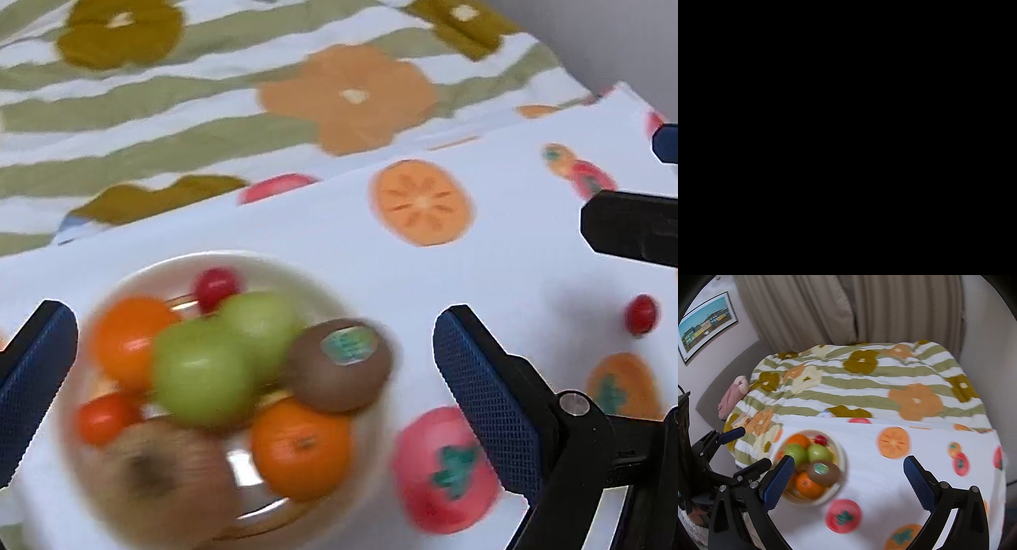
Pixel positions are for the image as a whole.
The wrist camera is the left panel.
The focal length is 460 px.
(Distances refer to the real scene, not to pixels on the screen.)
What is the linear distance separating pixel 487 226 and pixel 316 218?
0.140 metres

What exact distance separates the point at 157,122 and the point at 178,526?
0.586 m

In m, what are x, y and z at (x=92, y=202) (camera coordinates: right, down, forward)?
(-0.329, -0.089, 0.544)

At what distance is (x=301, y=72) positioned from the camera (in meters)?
0.682

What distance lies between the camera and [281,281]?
287 mm

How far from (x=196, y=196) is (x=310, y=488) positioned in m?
0.433

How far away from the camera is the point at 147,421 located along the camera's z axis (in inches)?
7.97

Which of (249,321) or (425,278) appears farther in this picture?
(425,278)

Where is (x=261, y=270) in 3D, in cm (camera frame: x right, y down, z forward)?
(-4.8, -0.3, 28.6)

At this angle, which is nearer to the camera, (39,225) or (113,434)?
(113,434)

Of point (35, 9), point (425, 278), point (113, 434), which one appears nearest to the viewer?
point (113, 434)

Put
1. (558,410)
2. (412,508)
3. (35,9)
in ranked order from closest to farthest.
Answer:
(558,410) < (412,508) < (35,9)

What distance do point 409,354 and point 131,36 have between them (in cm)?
71.8

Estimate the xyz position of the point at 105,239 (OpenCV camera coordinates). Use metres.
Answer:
(-0.178, -0.023, 0.319)

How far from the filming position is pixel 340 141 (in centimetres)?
62.1

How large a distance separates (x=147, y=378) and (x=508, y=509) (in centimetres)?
23.5

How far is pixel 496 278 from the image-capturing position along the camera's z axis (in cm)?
33.6

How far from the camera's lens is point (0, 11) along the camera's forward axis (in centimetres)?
65.2

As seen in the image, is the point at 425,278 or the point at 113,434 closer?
the point at 113,434

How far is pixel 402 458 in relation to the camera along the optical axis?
0.873 feet

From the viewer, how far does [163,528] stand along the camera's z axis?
0.173 m

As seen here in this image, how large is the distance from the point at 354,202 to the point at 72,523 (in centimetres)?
30.3

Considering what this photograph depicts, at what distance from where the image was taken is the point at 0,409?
6.7cm
